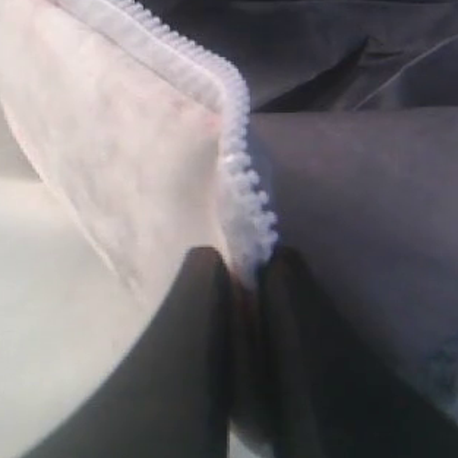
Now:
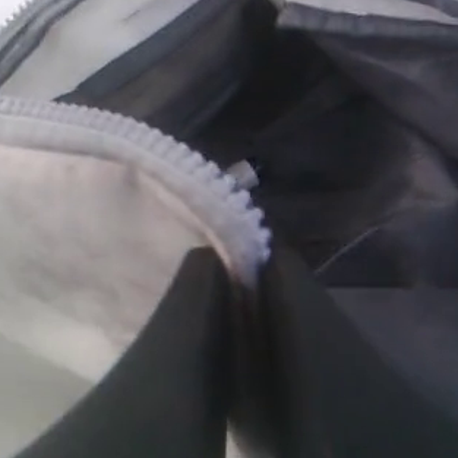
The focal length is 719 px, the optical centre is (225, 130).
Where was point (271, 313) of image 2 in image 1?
on the gripper
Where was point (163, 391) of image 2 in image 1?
on the gripper
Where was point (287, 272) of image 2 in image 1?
on the gripper
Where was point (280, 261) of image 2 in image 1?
on the gripper
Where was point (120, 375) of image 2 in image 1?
on the gripper
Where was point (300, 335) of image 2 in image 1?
on the gripper
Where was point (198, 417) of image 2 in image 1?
on the gripper
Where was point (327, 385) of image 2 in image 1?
on the gripper
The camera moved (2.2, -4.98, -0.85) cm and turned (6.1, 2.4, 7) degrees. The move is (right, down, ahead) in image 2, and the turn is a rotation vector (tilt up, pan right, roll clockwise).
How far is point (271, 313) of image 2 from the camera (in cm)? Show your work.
Match in image 1: it moves with the camera, so can't triangulate
Depth ≈ 10.0 cm
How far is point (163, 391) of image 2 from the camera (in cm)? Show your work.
Match in image 1: it moves with the camera, so can't triangulate
Depth ≈ 7.8 cm
